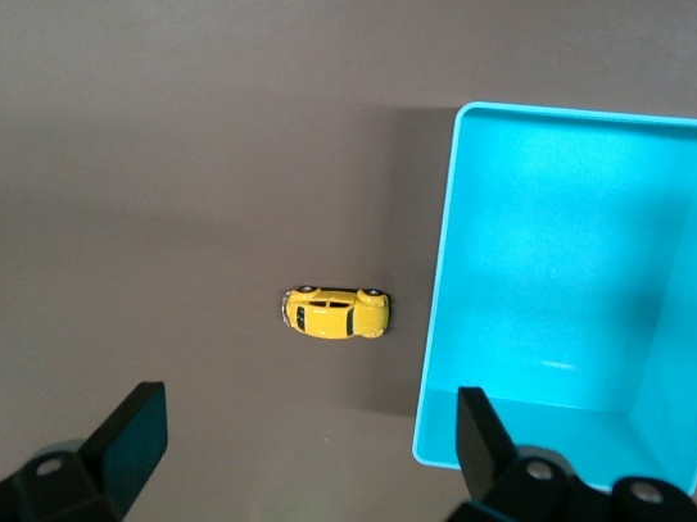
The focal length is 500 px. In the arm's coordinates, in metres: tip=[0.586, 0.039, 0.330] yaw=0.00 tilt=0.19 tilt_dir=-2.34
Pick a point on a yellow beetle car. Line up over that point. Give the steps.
Yellow beetle car: pixel (317, 311)
Where the gripper would land: (379, 191)
Gap right in the image ≈ -0.059 m
Gap up in the image ≈ -0.115 m
Image right, in the arm's axes = (cos(yaw), sin(yaw)) = (cos(0.00), sin(0.00)) = (1.000, 0.000)
Image up, in the arm's axes = (-sin(yaw), cos(yaw)) = (0.000, 1.000)
Move = gap right × image right + gap up × image up = -0.059 × (1.000, 0.000) + (-0.115) × (0.000, 1.000) = (-0.059, -0.115) m
Goal = tip + move = (0.586, 0.039) + (-0.059, -0.115) = (0.527, -0.076) m
Distance to move = √((-0.059)² + (-0.115)²) = 0.129 m
Lined up before the move (within 0.02 m)? 0.129 ≥ 0.02, so no
